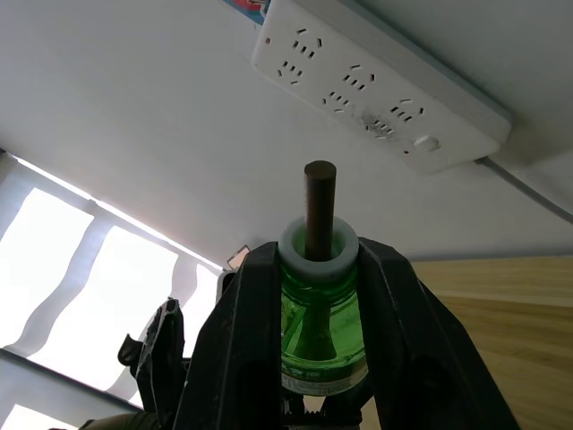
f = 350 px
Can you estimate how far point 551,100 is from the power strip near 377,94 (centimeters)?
11.2
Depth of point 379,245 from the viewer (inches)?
3.6
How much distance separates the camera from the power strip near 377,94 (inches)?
9.3
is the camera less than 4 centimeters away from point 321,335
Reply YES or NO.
NO
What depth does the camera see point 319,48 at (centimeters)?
22.0
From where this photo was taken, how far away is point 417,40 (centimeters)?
22.2
